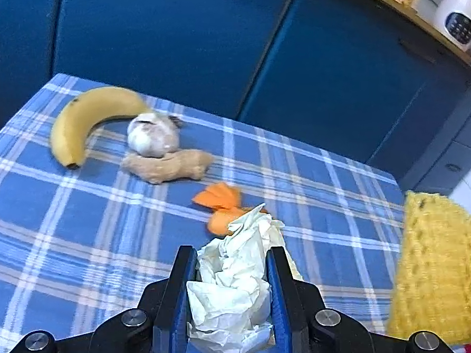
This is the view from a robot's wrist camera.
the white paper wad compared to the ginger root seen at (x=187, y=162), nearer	the white paper wad
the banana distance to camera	13 inches
